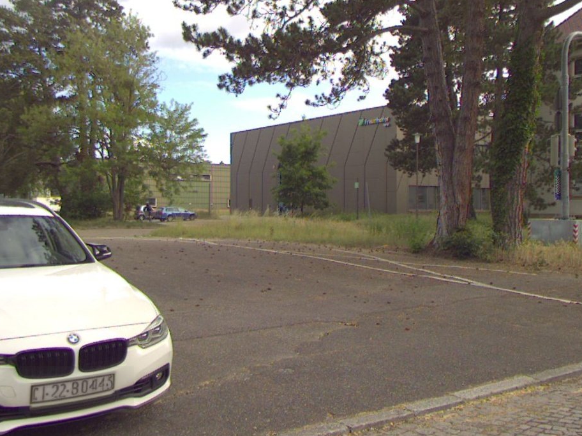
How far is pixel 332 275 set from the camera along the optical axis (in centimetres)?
1197

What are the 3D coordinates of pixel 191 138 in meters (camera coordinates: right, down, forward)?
(-6.73, -5.14, 41.52)

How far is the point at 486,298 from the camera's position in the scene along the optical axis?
9.93 metres

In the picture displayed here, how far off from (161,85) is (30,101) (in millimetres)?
9934

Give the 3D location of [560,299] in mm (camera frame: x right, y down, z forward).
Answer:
(4111, 1203, 10237)

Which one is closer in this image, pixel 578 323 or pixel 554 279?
pixel 578 323

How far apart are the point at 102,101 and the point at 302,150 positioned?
15409 mm

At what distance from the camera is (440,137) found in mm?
16928

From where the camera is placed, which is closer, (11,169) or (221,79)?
(221,79)

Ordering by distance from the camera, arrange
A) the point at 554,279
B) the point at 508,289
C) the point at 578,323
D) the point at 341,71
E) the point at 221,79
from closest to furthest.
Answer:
the point at 578,323, the point at 508,289, the point at 554,279, the point at 341,71, the point at 221,79

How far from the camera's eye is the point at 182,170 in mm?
45422

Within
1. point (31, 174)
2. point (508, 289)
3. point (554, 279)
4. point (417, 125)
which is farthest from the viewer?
point (31, 174)

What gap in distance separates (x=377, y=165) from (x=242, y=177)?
22.4 metres

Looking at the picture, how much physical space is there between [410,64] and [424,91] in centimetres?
2648

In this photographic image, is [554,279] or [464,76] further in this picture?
[464,76]

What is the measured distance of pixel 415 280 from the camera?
459 inches

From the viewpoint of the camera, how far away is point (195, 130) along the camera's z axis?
140 feet

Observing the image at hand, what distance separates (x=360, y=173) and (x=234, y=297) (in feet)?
166

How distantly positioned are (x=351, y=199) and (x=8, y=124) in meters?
31.4

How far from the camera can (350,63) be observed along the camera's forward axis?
45.4 ft

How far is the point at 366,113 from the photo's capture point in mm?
58455

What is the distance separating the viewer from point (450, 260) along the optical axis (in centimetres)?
1496

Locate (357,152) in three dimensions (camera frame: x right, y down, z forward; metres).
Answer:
(6.10, -5.92, 59.69)
